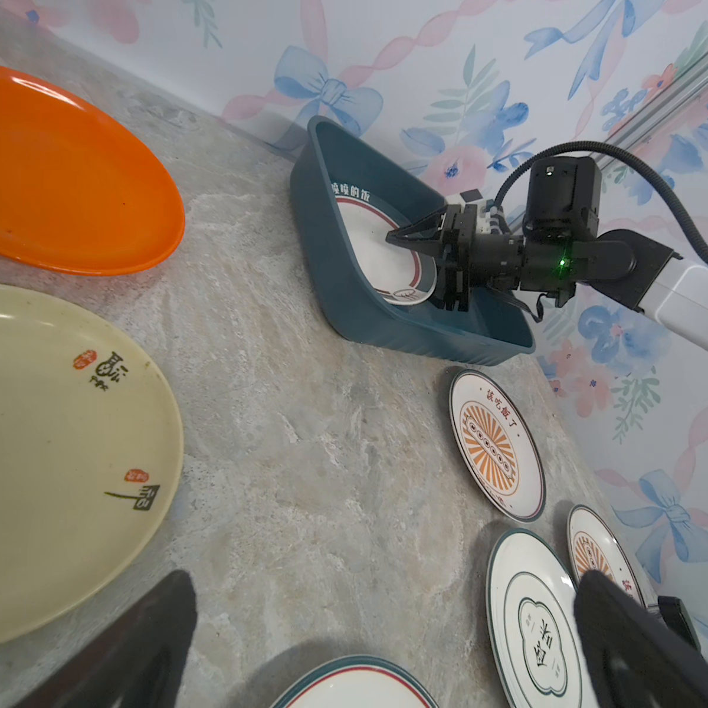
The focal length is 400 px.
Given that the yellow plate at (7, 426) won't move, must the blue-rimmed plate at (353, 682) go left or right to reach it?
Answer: Left.
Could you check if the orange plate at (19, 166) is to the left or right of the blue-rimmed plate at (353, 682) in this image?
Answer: Left.
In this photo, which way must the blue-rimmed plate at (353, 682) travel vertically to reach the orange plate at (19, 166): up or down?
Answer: Up.
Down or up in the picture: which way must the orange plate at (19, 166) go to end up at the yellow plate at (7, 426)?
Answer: Down.
